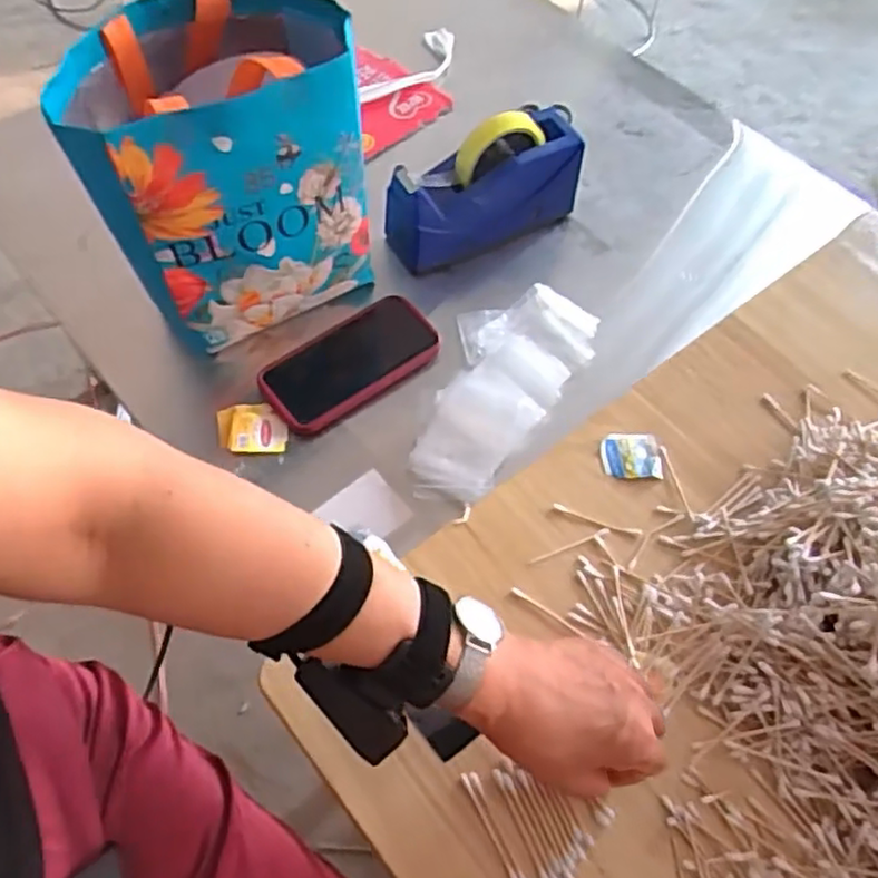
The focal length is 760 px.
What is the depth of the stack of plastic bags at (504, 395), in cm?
71.8
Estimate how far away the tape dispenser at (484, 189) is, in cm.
78.0
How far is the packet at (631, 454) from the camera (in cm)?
62.9
